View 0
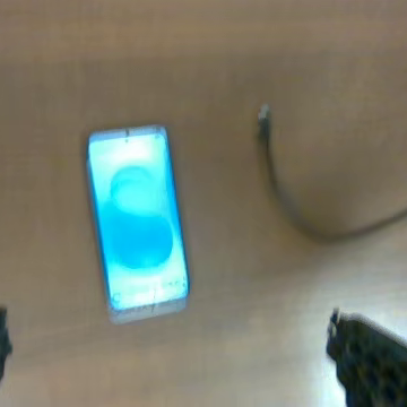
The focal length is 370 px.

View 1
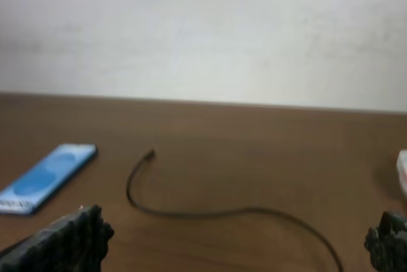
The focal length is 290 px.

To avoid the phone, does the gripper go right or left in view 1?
right
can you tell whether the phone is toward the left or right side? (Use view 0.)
left
